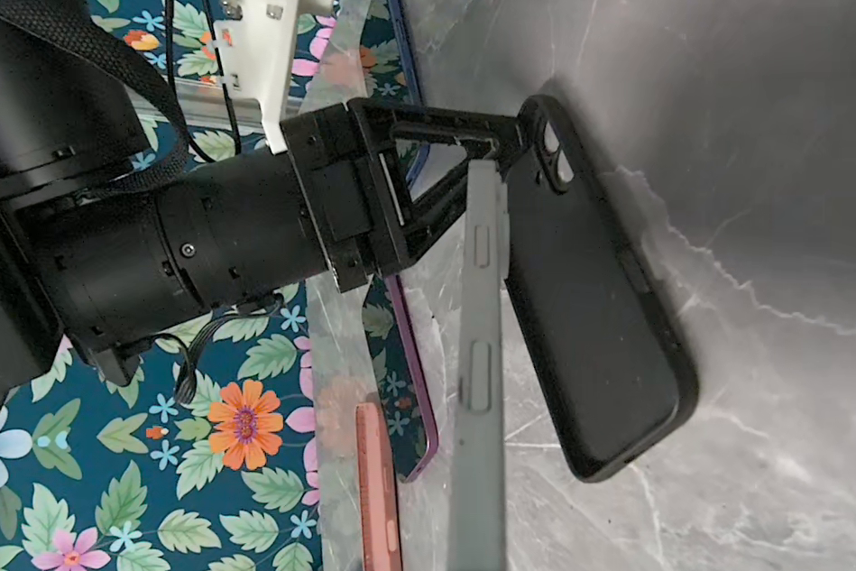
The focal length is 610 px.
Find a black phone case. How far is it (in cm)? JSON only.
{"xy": [617, 375], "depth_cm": 23.3}
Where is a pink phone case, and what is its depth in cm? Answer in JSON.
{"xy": [382, 548], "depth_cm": 48.0}
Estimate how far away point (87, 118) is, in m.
0.210
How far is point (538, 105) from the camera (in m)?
0.259
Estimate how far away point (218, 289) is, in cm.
23.8
